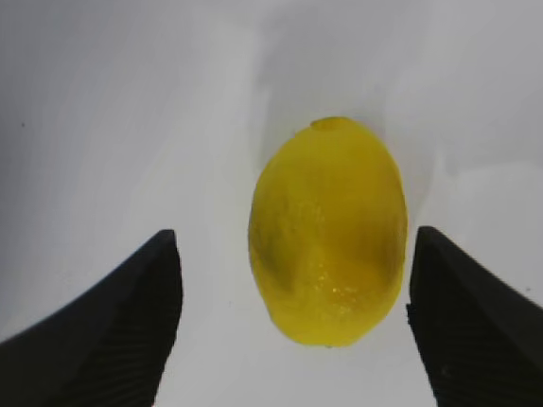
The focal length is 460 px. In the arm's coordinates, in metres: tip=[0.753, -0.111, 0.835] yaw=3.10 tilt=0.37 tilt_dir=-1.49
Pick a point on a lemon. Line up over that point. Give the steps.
Lemon: pixel (328, 231)
Where the gripper would land: (292, 260)
Error right in the image ≈ 0.009 m
Error up in the image ≈ 0.009 m
Image right, in the arm's axes = (cos(yaw), sin(yaw)) = (cos(3.10), sin(3.10)) = (-0.999, 0.042)
Image up, in the arm's axes = (-sin(yaw), cos(yaw)) = (-0.042, -0.999)
Move = error right · image right + error up · image up = 0.009 · (-0.999, 0.042) + 0.009 · (-0.042, -0.999) = (-0.009, -0.009) m
Goal = tip + move = (0.753, -0.111) + (-0.009, -0.009) = (0.744, -0.120) m
Length of the move = √((-0.009)² + (-0.009)²) = 0.013 m
Already lined up (within 0.02 m)? 0.013 < 0.02, so yes
